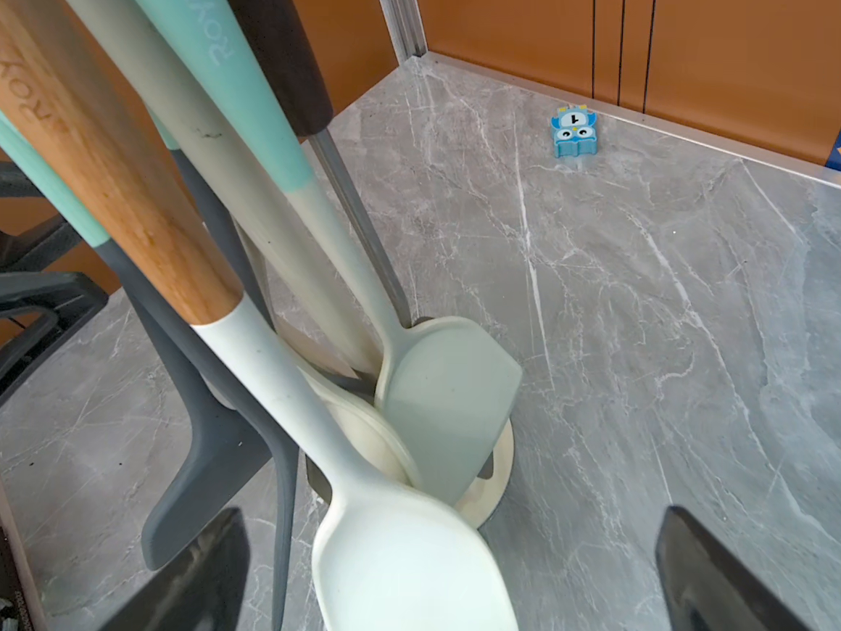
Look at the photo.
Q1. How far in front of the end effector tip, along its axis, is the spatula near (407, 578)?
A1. 8.3 cm.

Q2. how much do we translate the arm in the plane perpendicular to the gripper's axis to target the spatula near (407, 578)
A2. Left by 2.3 cm, down by 14.7 cm.

